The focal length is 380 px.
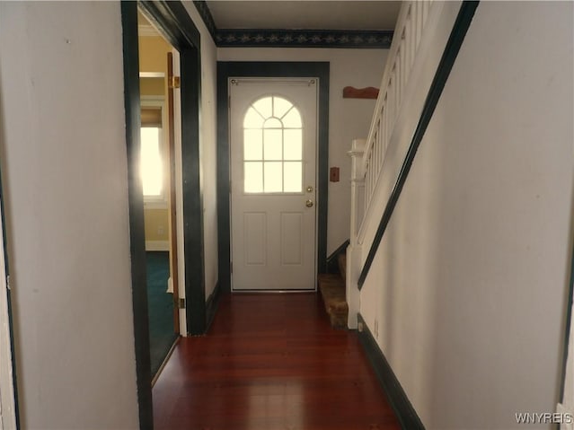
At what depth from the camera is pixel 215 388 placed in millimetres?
2181

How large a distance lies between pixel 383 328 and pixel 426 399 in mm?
686

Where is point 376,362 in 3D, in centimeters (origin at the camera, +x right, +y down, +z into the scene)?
(55, 91, 232)

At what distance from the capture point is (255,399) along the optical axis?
207 centimetres

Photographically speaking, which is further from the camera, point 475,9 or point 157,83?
point 157,83

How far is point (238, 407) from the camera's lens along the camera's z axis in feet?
6.59

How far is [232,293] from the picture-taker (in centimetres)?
390

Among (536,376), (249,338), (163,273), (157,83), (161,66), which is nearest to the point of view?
(536,376)

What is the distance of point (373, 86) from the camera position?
3767 millimetres

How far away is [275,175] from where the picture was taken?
3.84 m

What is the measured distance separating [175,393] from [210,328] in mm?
895

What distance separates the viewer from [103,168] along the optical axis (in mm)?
1242

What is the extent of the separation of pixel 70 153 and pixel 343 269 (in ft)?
9.35

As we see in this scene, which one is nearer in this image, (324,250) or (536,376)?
(536,376)

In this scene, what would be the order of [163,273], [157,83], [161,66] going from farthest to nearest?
[157,83], [163,273], [161,66]

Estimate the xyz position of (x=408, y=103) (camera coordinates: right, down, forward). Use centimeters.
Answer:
(57, -53, 179)

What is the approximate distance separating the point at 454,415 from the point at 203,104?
8.54 ft

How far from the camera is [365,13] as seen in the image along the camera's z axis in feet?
10.9

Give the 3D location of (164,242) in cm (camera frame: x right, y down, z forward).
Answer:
(-191, 44, 591)

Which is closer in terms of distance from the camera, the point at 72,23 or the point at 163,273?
the point at 72,23

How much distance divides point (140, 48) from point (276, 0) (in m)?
1.30

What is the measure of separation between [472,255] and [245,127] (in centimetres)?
294

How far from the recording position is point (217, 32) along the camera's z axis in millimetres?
3630
